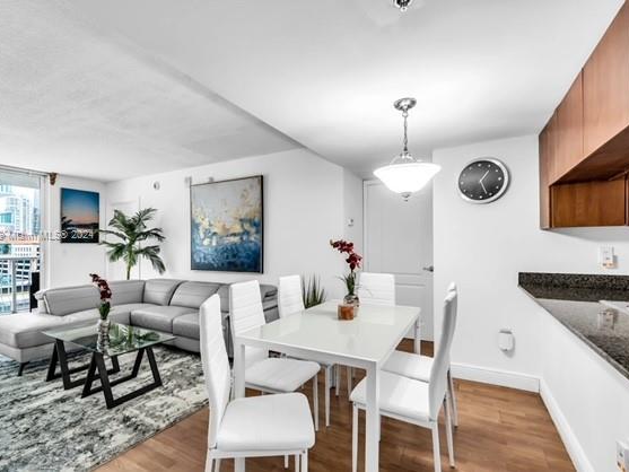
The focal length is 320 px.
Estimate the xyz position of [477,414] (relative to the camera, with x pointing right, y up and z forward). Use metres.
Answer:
(1.22, -1.36, 2.51)

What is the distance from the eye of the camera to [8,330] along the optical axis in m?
3.10

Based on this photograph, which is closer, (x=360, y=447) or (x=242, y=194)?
(x=360, y=447)

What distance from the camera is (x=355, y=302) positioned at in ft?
7.73

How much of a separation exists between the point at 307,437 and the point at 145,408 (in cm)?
181

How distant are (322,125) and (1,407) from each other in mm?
3381

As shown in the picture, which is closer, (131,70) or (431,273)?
(131,70)

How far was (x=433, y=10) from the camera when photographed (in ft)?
4.36

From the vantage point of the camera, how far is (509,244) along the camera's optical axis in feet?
9.78

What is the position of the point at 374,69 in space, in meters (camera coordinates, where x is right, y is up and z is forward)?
(0.32, 0.90, 1.77)

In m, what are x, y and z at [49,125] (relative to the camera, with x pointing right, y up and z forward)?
(-2.75, 1.14, 3.20)

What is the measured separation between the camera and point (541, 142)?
279 centimetres

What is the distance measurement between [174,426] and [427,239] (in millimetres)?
3467

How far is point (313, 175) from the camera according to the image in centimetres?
417

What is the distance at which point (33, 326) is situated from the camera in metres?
3.17

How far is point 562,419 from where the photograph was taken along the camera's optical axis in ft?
7.32

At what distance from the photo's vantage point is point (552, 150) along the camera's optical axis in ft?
7.99

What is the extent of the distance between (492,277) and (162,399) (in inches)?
122

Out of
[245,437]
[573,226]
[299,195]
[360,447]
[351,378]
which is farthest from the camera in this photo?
[299,195]

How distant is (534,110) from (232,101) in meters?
2.09

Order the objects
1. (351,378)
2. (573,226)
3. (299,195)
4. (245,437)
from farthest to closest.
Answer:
(299,195)
(351,378)
(573,226)
(245,437)

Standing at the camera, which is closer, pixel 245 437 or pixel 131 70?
pixel 245 437

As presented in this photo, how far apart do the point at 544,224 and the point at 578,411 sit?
1.37m
